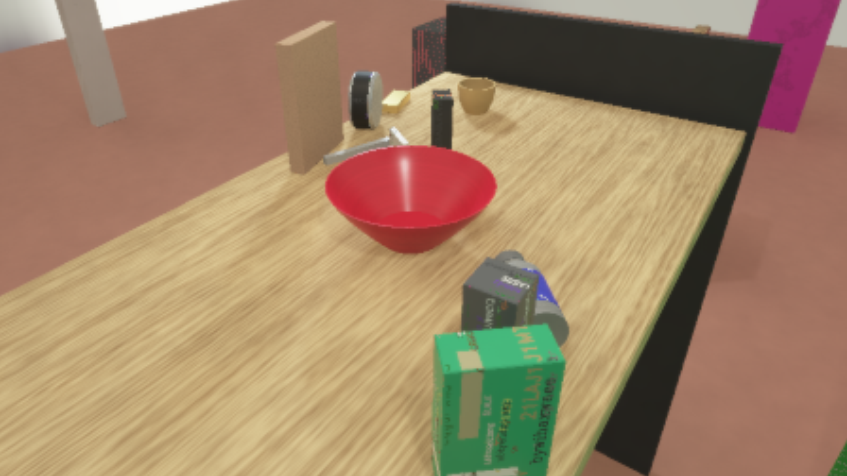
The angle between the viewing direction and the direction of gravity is 56 degrees.
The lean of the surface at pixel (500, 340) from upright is 90 degrees.
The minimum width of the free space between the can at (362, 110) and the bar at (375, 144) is 3.5 cm.
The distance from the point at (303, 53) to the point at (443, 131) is 19.9 cm.
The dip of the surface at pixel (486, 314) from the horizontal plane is 90 degrees.
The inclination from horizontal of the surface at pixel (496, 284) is 2 degrees.
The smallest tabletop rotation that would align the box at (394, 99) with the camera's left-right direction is 74 degrees.
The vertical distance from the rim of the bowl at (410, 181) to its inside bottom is 5.9 cm.
